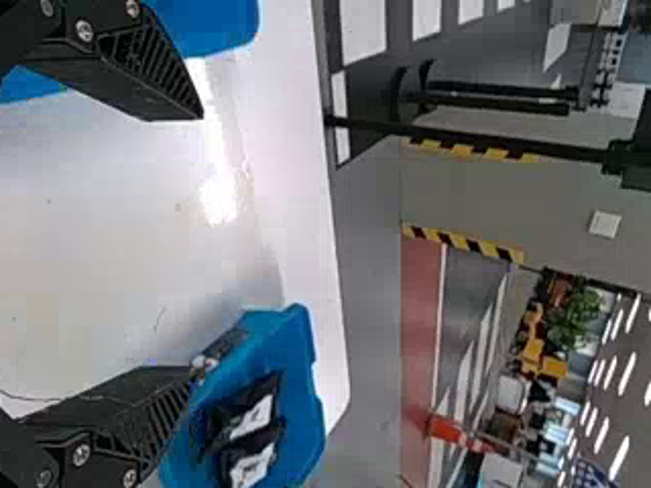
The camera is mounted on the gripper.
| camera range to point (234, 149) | 0.50 m |
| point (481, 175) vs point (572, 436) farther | Point (572, 436) |
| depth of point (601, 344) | 9.10 m |
